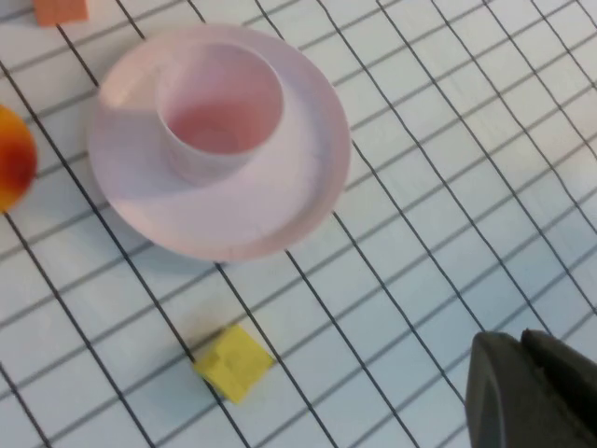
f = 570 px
| breadth of the plate located at (290, 200) | 0.183 m. |
| spatial distance the cup located at (219, 112) to the plate located at (290, 200) | 0.081 m. |
| depth at the plate located at (290, 200) | 0.420 m. |
